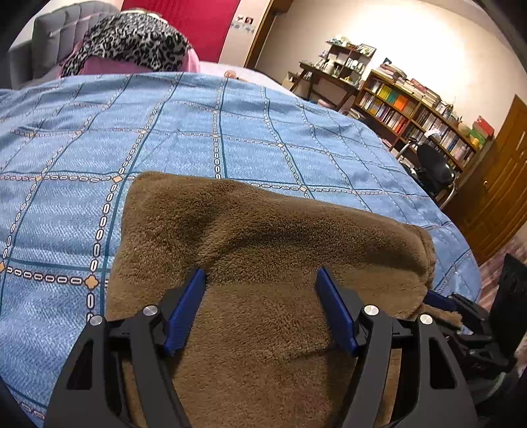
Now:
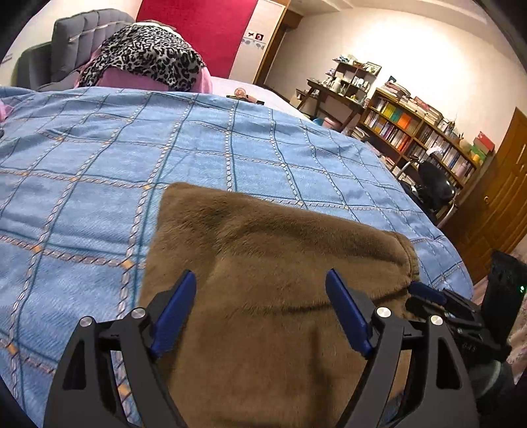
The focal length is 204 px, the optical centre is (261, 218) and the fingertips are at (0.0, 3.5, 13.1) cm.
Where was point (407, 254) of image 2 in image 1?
[428, 259]
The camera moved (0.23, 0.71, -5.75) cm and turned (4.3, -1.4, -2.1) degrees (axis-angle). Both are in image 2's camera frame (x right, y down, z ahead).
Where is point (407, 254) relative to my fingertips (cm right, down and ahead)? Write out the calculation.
In image 1: (428, 259)
Lens distortion: too large to triangulate
Estimated depth ~ 20.7 cm
Right of the camera ~ 18.5 cm
Down from the camera ~ 4.5 cm
Offset = (right, down, depth) - fingertips = (18.5, 4.5, 20.7) - (0.0, 3.5, 13.1) = (18.5, 1.0, 7.6) cm
Is that point where the fingertips would close? no
